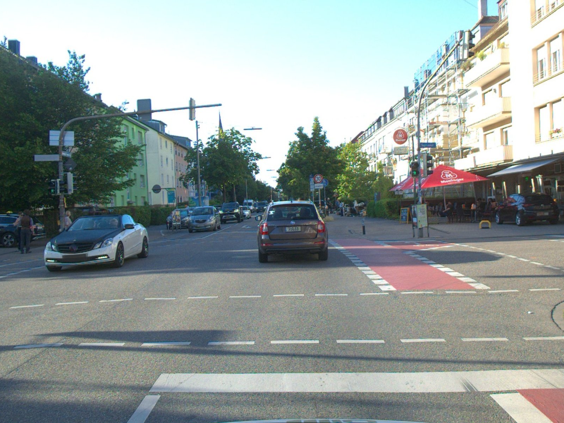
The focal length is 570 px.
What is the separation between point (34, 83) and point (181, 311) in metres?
27.5

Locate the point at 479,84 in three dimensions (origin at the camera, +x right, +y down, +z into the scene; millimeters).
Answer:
(13706, -8419, 38926)

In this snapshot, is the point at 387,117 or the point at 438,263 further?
the point at 387,117

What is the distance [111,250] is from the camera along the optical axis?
14534 mm

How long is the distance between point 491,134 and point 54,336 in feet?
121

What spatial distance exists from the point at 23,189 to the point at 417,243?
22.4m

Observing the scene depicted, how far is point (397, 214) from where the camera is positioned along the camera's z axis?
120 feet

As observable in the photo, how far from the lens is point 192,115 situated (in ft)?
80.8

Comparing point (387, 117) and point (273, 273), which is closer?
point (273, 273)

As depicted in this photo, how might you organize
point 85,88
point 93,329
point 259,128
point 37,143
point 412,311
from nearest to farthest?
point 93,329, point 412,311, point 37,143, point 85,88, point 259,128

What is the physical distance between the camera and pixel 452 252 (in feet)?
48.0

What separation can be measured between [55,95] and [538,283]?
28.0m

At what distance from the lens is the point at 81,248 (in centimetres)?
1435

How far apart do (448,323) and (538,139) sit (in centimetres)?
2424

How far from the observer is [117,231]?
49.9 feet

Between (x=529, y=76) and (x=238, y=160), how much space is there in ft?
157

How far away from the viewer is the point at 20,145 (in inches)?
1216

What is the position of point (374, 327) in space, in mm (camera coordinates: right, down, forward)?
(1111, 1325, 6790)

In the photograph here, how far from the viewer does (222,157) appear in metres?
68.6

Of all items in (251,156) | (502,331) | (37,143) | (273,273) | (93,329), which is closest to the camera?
(502,331)

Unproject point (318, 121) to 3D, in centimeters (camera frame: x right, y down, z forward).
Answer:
(287, -668, 4406)

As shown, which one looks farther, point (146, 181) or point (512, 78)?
point (146, 181)

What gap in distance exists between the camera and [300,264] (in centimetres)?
1327
